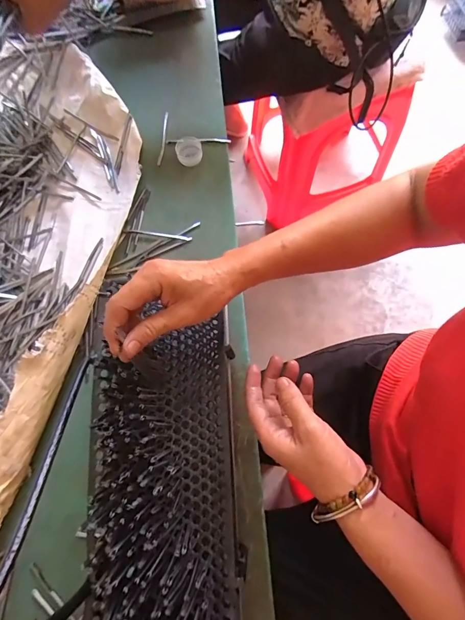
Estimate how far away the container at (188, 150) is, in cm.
54.4
